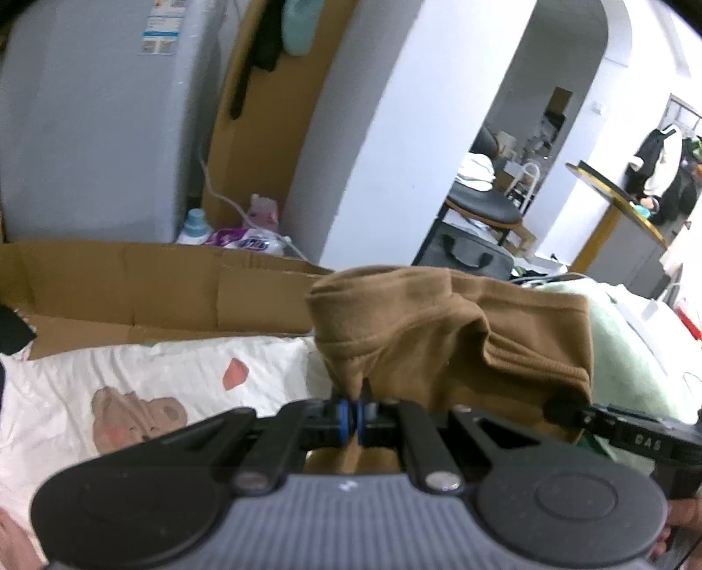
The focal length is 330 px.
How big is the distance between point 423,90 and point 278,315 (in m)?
0.540

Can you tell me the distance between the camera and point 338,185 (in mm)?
606

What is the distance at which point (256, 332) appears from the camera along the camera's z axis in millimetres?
714

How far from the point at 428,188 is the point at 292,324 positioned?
0.418 metres

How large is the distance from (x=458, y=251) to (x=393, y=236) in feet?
1.177

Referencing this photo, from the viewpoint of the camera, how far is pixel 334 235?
0.641 metres

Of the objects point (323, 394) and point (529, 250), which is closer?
point (323, 394)

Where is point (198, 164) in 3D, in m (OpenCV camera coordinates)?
(-0.425, -0.389, 0.765)

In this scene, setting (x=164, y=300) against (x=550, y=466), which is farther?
(x=164, y=300)

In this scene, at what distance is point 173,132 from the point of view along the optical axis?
18.50 inches

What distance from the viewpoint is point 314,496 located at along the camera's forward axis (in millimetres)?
55

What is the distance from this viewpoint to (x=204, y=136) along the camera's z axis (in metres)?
0.734

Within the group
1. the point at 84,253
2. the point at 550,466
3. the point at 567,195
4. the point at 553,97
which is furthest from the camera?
the point at 553,97

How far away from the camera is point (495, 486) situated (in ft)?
0.177

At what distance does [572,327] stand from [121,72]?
748 mm

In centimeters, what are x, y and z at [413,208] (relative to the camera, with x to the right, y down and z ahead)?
(12.7, -20.3, 65.6)

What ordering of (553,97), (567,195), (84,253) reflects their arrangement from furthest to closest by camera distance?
(553,97)
(567,195)
(84,253)

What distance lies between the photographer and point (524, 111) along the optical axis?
272.3 cm

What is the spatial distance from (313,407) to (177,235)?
0.712m

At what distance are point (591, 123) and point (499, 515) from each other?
2.460 meters

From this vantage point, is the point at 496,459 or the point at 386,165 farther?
the point at 386,165

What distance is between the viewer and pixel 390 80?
1.508ft

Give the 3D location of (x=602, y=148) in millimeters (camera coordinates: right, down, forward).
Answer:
(1662, -1048, 1494)
